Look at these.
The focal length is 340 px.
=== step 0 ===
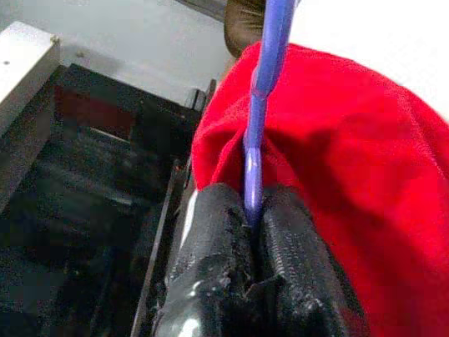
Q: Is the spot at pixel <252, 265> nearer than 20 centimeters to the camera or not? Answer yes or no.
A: Yes.
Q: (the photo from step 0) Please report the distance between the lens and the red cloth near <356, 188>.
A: About 12 centimeters.
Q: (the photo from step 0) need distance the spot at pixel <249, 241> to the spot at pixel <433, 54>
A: About 18 centimeters.
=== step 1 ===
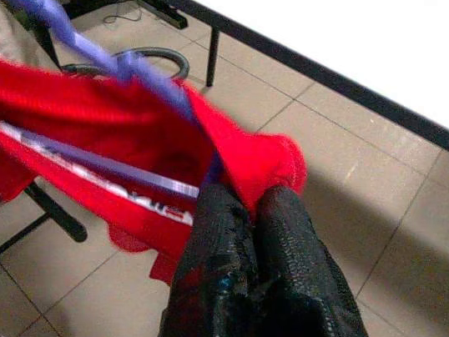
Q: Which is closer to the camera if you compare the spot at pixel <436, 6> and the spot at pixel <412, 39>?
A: The spot at pixel <412, 39>.
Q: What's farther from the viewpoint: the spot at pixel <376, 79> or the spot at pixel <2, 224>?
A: The spot at pixel <2, 224>.
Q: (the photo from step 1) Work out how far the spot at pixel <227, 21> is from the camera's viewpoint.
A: About 30 centimeters.
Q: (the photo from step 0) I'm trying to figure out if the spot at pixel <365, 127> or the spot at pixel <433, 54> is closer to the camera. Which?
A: The spot at pixel <365, 127>.
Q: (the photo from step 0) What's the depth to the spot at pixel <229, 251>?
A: About 6 centimeters.
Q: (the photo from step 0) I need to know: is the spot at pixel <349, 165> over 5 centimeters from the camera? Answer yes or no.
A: Yes.
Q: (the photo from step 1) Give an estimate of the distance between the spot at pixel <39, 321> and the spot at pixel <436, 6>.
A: About 96 centimeters.
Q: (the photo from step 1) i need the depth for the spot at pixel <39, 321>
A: About 79 centimeters.
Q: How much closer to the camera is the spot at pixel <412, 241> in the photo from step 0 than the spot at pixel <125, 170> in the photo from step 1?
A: 3 centimeters.
